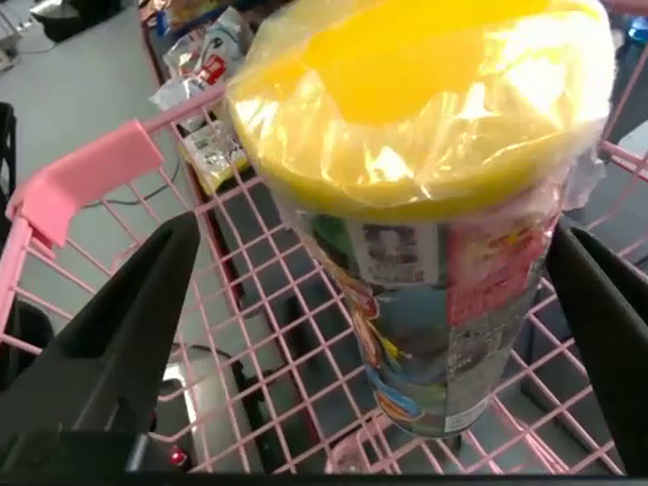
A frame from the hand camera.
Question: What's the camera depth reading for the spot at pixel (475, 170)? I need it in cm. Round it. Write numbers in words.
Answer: Seven centimetres.

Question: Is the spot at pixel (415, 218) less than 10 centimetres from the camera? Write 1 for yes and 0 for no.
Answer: 1

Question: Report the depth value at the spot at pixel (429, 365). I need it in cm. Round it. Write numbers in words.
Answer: Fourteen centimetres.

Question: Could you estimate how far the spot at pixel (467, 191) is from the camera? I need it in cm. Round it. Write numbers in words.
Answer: Seven centimetres.

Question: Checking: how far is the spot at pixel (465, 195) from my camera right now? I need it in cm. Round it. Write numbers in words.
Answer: Seven centimetres.

